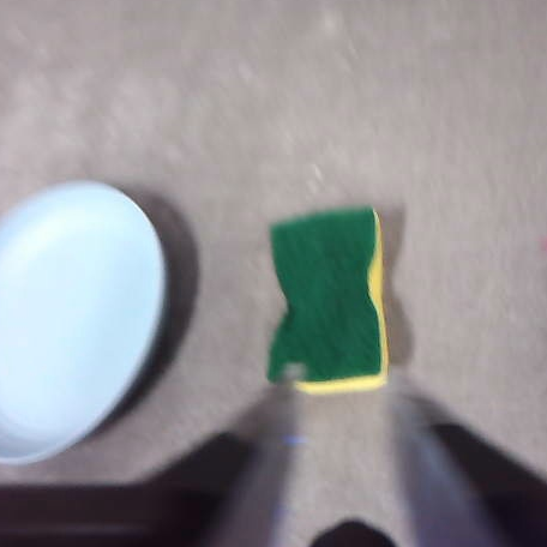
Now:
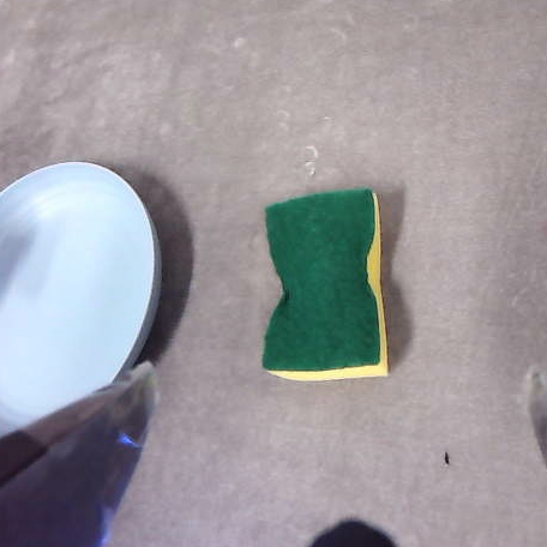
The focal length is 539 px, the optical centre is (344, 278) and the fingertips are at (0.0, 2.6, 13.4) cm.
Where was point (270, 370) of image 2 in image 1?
[274, 382]
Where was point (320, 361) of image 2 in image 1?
[323, 373]
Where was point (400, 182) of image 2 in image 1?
[400, 201]
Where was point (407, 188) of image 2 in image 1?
[407, 206]
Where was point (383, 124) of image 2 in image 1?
[383, 145]
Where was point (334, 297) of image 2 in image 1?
[336, 312]
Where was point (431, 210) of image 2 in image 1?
[431, 227]
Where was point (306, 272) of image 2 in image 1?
[309, 289]
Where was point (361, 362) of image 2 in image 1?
[363, 374]
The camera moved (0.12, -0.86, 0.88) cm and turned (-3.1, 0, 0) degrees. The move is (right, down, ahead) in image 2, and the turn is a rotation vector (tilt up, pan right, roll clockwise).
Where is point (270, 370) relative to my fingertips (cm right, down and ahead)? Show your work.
Same point in image 1: (274, 382)
Lens distortion: small
Without the rotation = (274, 382) rotated by (3.1, 0, 0) degrees = (275, 352)
Parallax in y = 352 - 370 = -18 px
Pixels from centre = 352 - 278 = 74 px
Depth = (focal length × move down - pixels from centre × move ahead) / parallax = (539 × (-0.86) - 74 × 0.88) / (-18) = (-463.54 - 65.12) / (-18) = -528.66 / (-18) = 29.4 cm
Right of the camera = (x - centre x) × depth / focal length = (270 - 344) × 29.4 / 539 = -4.0 cm
Down from the camera = (y - centre y) × depth / focal length = (370 - 278) × 29.4 / 539 = 5.0 cm
Offset = (right, down, depth) - fingertips = (-4.0, 5.0, 29.4) - (0.0, 2.6, 13.4) = (-4.0, 2.4, 16.0) cm
Would the fingertips close on that exact spot? no
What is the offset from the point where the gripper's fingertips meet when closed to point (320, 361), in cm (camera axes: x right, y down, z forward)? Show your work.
Same point in image 1: (323, 373)
Lens distortion: small
Without the rotation = (323, 373) rotated by (3.1, 0, 0) degrees = (323, 343)
Parallax in y = 343 - 361 = -18 px
Pixels from centre = 343 - 278 = 65 px
Depth = (focal length × move down - pixels from centre × move ahead) / parallax = (539 × (-0.86) - 65 × 0.88) / (-18) = (-463.54 - 57.2) / (-18) = -520.74 / (-18) = 28.9 cm
Right of the camera = (x - centre x) × depth / focal length = (320 - 344) × 28.9 / 539 = -1.3 cm
Down from the camera = (y - centre y) × depth / focal length = (361 - 278) × 28.9 / 539 = 4.5 cm
Offset = (right, down, depth) - fingertips = (-1.3, 4.5, 28.9) - (0.0, 2.6, 13.4) = (-1.3, 1.9, 15.5) cm
Would the fingertips close on that exact spot? no
